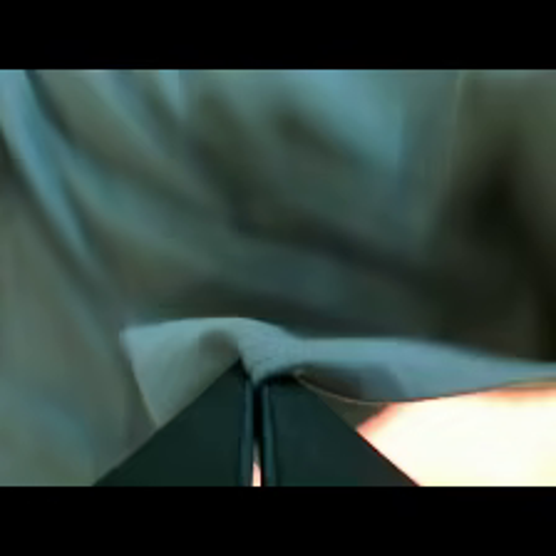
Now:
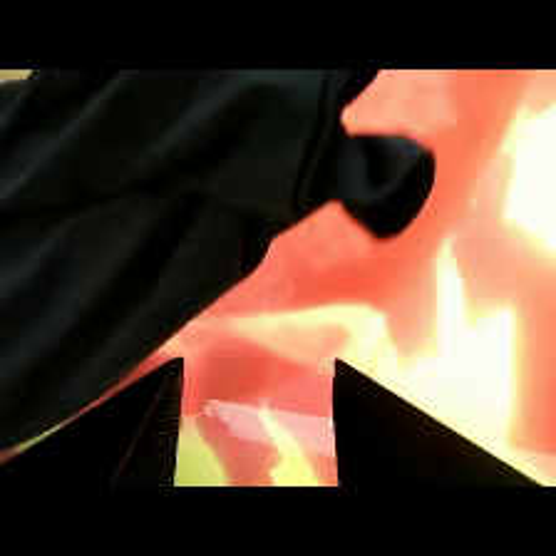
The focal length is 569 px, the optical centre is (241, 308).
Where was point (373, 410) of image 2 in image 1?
on the gripper
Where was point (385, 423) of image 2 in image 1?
on the gripper
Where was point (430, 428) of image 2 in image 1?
on the gripper
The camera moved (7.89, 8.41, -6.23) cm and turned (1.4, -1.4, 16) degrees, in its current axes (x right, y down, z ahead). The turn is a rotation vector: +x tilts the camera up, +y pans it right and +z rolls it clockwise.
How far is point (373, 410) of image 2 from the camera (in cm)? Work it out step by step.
In image 1: it moves with the camera, so can't triangulate
Depth by eye: about 12.9 cm
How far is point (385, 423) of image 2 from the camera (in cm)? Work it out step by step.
In image 1: it moves with the camera, so can't triangulate
Depth by eye: about 12.2 cm
